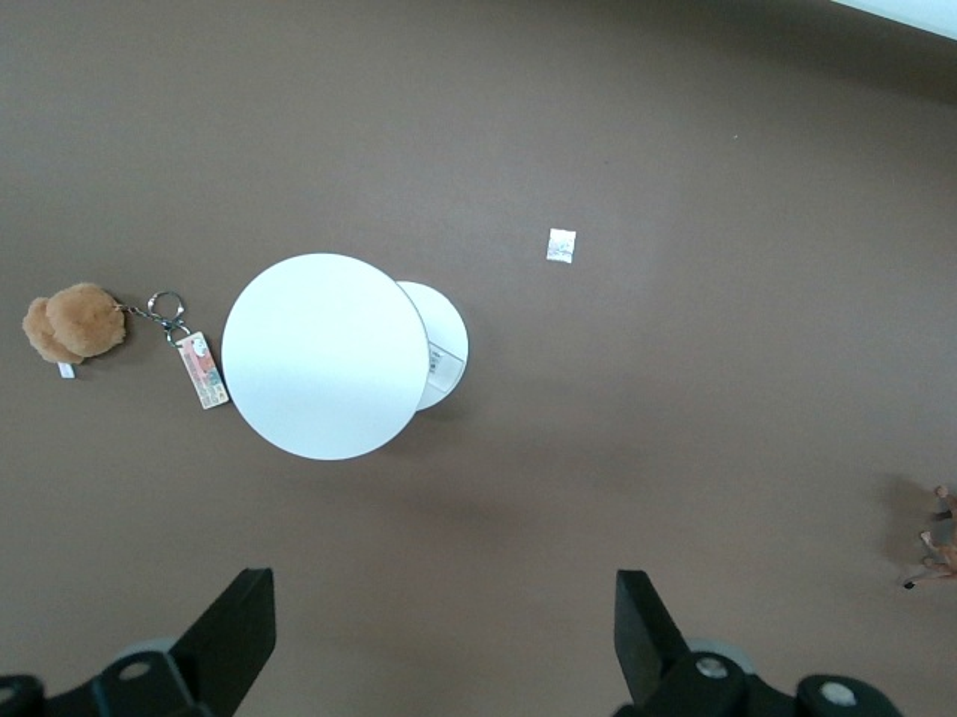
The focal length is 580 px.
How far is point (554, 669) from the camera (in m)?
0.593
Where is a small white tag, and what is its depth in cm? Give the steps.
Location: (195, 350)
Edge pixels: (187, 336), (217, 404)
Span in the image = √((217 - 187)² + (404 - 336)²) = 74 px
Real span ≈ 6.9 cm
Depth = focal length · real span / span in the image = 580 · 6.9 / 74 = 54.1 cm
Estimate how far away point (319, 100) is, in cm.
51.9
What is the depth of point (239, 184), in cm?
52.4
